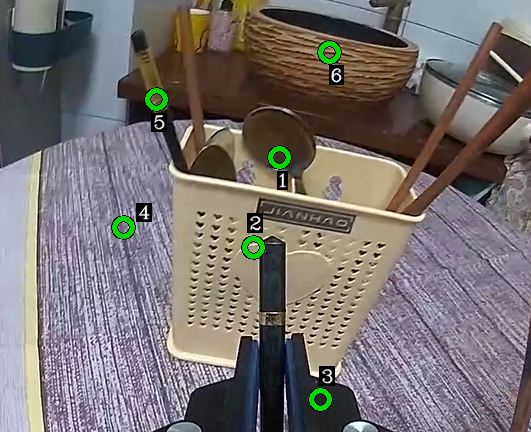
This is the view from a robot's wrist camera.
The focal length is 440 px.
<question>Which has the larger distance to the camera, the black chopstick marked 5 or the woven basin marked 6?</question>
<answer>The woven basin.</answer>
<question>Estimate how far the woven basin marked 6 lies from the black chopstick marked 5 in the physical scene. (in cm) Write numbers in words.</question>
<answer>Sixty-three centimetres.</answer>
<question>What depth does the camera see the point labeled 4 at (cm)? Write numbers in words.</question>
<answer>Forty-two centimetres.</answer>
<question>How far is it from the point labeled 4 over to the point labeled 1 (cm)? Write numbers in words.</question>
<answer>Twenty-one centimetres.</answer>
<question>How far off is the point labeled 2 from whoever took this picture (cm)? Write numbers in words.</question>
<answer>Twenty-five centimetres.</answer>
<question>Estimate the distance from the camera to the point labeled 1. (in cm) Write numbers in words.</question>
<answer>Twenty-eight centimetres.</answer>
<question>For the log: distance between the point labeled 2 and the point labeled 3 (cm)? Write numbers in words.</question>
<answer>Sixteen centimetres.</answer>
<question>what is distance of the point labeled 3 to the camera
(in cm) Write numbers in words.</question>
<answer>Nine centimetres.</answer>
